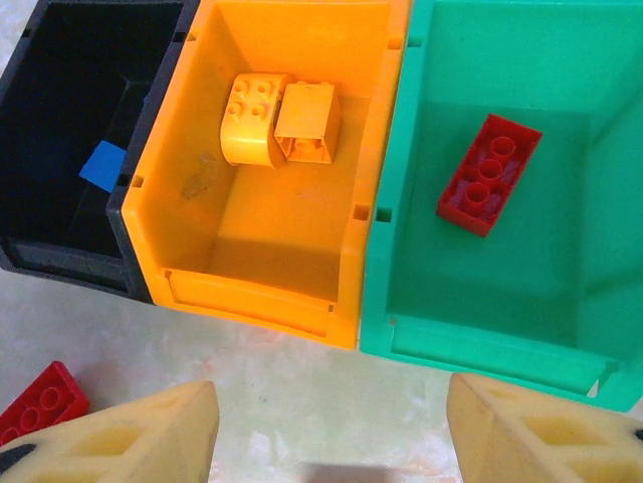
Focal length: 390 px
Euclidean the surface at (94, 28)–the surface at (8, 186) (cm):
12.0
Euclidean the surface at (542, 429)–the surface at (293, 103) (cm):
21.8
Euclidean the surface at (456, 267)–the surface at (250, 203) (cm):
13.8
the surface at (250, 203) depth (from camera) (cm):
26.4
depth of the surface at (8, 186) (cm):
24.5
